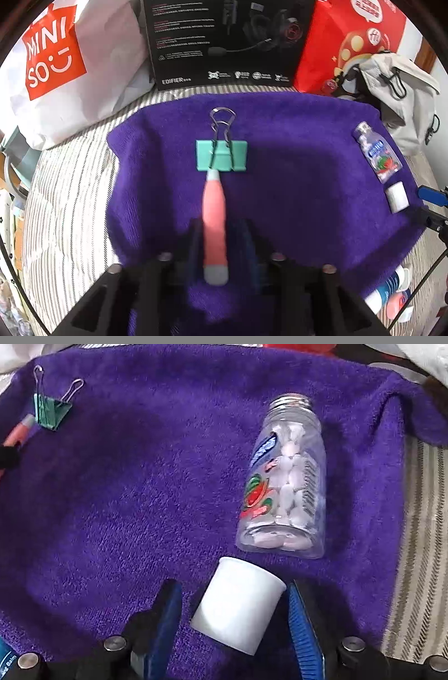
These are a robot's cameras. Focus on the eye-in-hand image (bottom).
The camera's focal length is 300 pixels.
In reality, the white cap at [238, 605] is 1.1 inches wide.
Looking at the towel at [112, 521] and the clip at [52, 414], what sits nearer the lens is the towel.
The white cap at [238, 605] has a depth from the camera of 4.0 inches.
